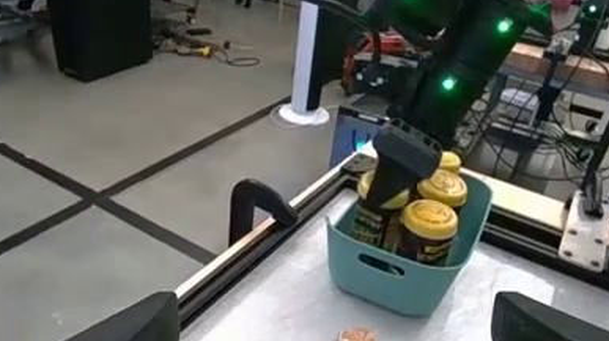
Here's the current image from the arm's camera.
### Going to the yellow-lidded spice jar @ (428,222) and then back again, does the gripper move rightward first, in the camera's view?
yes

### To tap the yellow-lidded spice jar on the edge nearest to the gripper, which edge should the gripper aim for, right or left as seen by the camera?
left

